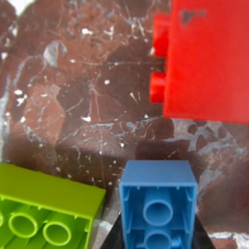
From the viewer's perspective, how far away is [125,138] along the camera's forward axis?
8.5 centimetres

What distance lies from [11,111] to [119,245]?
8.2 centimetres

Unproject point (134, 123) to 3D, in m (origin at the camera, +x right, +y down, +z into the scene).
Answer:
(0.006, 0.000, 0.082)

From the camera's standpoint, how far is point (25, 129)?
0.096 m

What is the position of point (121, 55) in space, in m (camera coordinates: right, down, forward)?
(-0.001, -0.030, 0.075)

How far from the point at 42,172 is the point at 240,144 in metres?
0.112

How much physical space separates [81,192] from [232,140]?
0.083 m

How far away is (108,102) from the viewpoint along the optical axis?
82mm

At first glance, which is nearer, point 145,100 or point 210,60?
point 210,60

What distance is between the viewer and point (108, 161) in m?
0.090

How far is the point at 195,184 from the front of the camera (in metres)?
0.058

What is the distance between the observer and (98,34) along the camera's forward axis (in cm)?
7.5

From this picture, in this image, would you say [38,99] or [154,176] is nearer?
[154,176]

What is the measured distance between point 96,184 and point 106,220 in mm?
25

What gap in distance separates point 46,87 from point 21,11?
0.101 feet

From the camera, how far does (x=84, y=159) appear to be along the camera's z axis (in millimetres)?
93

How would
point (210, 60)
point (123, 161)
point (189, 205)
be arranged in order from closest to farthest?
point (210, 60) → point (189, 205) → point (123, 161)

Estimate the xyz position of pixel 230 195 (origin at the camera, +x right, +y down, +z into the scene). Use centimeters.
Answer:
(6.2, 3.9, 8.0)

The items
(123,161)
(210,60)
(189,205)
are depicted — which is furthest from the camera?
(123,161)

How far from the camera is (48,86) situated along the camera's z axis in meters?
0.086

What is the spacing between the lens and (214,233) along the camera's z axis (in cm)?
8.9

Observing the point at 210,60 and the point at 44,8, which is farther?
the point at 44,8

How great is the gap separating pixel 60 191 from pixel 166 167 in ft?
0.175
